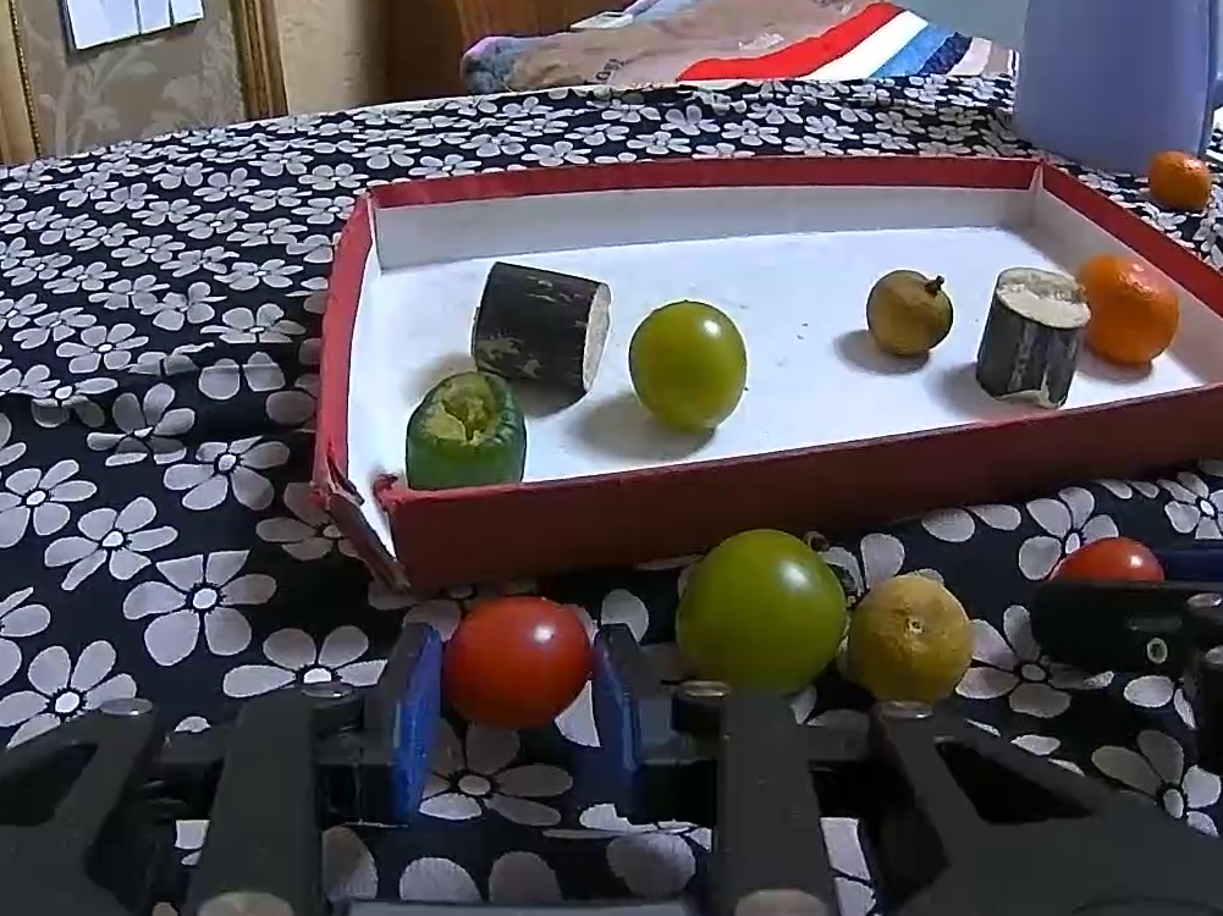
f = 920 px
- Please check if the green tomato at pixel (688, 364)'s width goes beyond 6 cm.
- No
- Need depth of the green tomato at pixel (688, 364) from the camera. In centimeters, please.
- That's 24.0 cm.
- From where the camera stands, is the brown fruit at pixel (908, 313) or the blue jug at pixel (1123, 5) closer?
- Pretty sure it's the brown fruit.
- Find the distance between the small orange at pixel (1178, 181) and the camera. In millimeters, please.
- I'd estimate 430 mm.
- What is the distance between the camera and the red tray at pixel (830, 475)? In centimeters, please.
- It's roughly 19.5 cm from the lens.
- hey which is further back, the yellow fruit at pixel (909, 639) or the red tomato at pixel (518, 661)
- Farther: the yellow fruit
